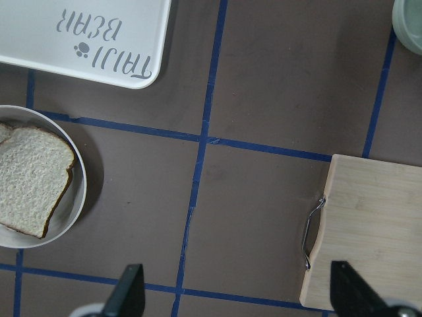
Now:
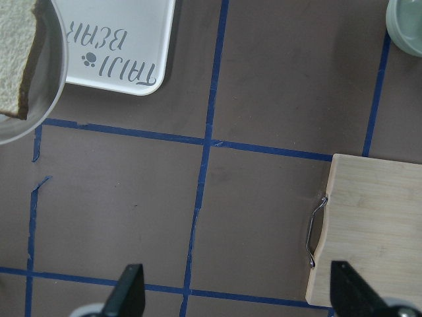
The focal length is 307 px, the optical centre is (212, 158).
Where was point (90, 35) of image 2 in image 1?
[83, 24]
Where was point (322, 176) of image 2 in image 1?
[320, 176]
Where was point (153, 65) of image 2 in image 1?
[148, 57]
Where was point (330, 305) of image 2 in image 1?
[325, 306]
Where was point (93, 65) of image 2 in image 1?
[86, 56]
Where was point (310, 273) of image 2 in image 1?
[305, 275]
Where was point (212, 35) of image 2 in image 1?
[211, 28]
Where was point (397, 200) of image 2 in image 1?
[396, 203]
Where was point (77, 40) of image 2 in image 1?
[69, 29]
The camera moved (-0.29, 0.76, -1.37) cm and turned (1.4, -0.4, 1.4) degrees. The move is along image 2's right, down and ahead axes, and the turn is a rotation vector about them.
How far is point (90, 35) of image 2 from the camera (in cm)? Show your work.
Same point in image 1: (83, 24)
Lens distortion: small
Corrected for the turn = (83, 24) rotated by (-1.4, 0.4, -1.4) degrees = (84, 36)
Parallax in x = 84 - 90 = -6 px, too small to triangulate
Depth by eye ≈ 42.4 cm
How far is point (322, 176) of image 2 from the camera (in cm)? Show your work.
Same point in image 1: (320, 176)
Lens distortion: small
Corrected for the turn = (320, 176) rotated by (-1.4, 0.4, -1.4) degrees = (323, 181)
Parallax in y = 181 - 176 = 5 px, too small to triangulate
Depth by eye ≈ 46.0 cm
